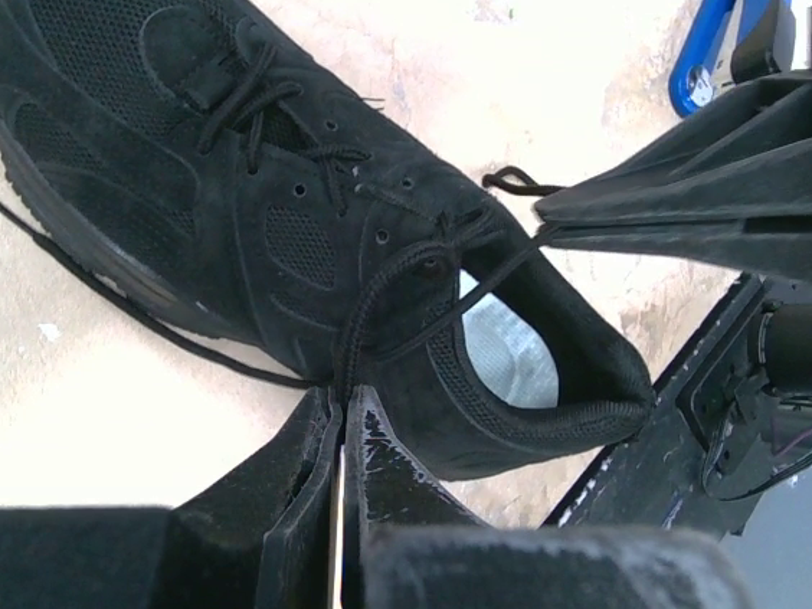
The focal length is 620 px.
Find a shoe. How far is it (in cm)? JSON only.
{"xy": [226, 189], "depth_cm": 18.7}
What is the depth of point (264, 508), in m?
0.076
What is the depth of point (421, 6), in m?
0.308
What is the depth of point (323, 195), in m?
0.189
